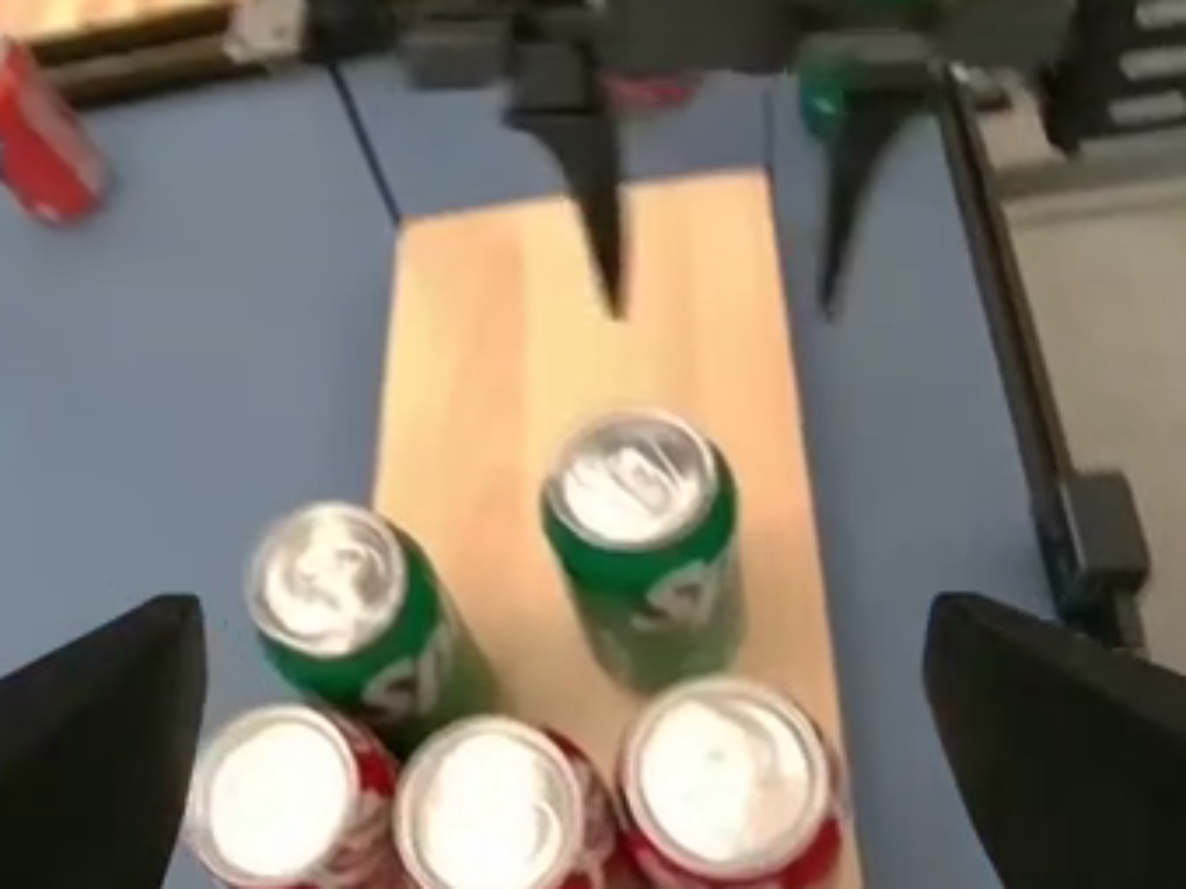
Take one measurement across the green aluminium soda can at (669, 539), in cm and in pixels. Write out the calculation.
Physical size ≈ 5.7 cm
Opposite edges: (567, 574), (736, 517)
Apparent size = sqrt((736 - 567)^2 + (574 - 517)^2) = 178 px
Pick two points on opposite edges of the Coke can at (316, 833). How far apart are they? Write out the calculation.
Physical size ≈ 5.6 cm
Opposite edges: (205, 866), (390, 812)
Apparent size = sqrt((390 - 205)^2 + (866 - 812)^2) = 193 px
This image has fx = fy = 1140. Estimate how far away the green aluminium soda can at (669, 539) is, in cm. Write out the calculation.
Depth = focal length * physical size / apparent size = 1140 * 5.7 / 178 = 36.5 cm
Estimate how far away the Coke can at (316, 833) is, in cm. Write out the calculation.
Depth = focal length * physical size / apparent size = 1140 * 5.6 / 193 = 33.1 cm
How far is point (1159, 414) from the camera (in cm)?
140.6
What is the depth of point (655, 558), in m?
0.348
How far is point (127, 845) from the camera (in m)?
0.088
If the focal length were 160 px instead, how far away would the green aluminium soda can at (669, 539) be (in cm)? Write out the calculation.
Depth = focal length * physical size / apparent size = 160 * 5.7 / 178 = 5.1 cm
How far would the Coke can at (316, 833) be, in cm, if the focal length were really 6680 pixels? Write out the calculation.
Depth = focal length * physical size / apparent size = 6680 * 5.6 / 193 = 193.8 cm
